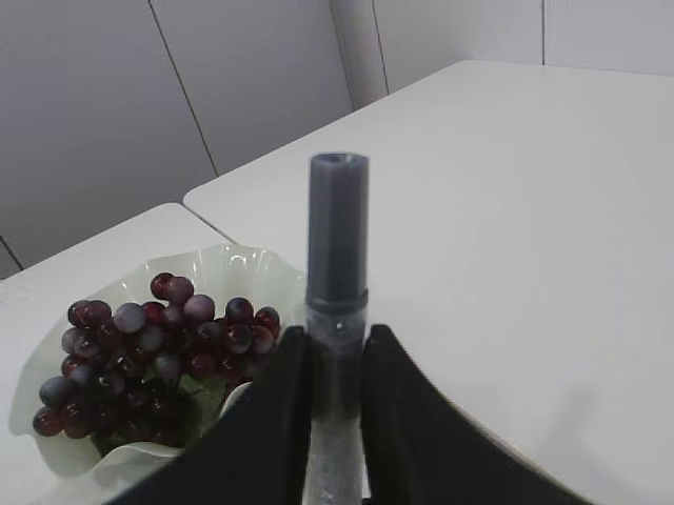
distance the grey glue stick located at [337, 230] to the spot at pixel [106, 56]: 1.00 m.
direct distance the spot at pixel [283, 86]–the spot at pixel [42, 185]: 0.54 m.
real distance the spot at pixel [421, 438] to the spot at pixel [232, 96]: 1.12 m.
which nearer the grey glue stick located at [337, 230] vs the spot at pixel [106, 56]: The grey glue stick located at [337, 230].
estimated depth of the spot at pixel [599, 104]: 0.68 m.
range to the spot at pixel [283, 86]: 1.19 m.
